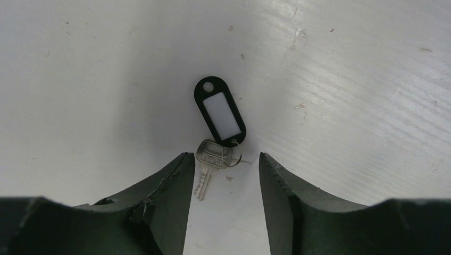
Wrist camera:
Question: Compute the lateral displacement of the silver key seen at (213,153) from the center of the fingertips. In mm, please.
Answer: left: 9 mm

